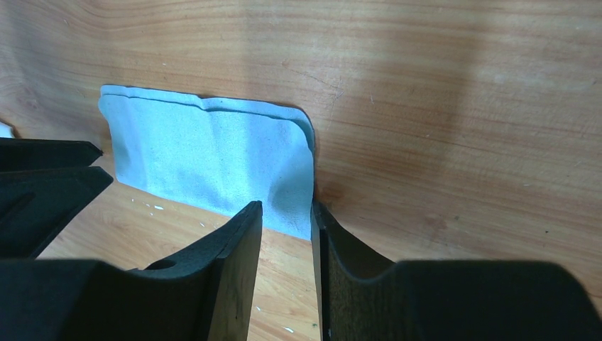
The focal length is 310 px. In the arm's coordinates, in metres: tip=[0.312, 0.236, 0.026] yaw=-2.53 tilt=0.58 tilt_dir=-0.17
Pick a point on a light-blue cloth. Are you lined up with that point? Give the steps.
Light-blue cloth: pixel (216, 153)
Where the gripper would land: (291, 202)
Gap right in the image: about -0.043 m
Gap up in the image: about 0.020 m
Image right, in the arm's axes = (cos(yaw), sin(yaw)) = (cos(-2.53), sin(-2.53)) = (-0.819, -0.574)
Image up, in the arm's axes = (-sin(yaw), cos(yaw)) = (0.574, -0.819)
Move = gap right * image right + gap up * image up = -0.043 * (-0.819, -0.574) + 0.020 * (0.574, -0.819) = (0.047, 0.008) m
Goal = tip + move = (0.312, 0.236) + (0.047, 0.008) = (0.359, 0.244) m
Length of the move = sqrt(0.047^2 + 0.008^2) = 0.048 m
Lined up (within 0.02 m)? 0.048 >= 0.02, so no
